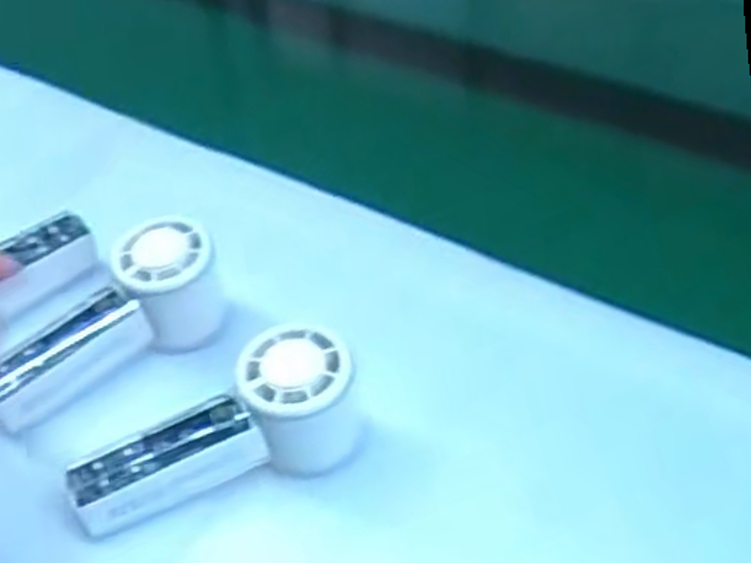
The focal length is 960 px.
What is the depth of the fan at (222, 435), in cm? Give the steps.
Opposite edges: (65, 473), (354, 386)
True size ≈ 15.2 cm
Size in the image = sqrt((354 - 65)^2 + (473 - 386)^2) = 302 px
Depth = focal length * true size / size in the image = 960 * 15.2 / 302 = 48.3 cm
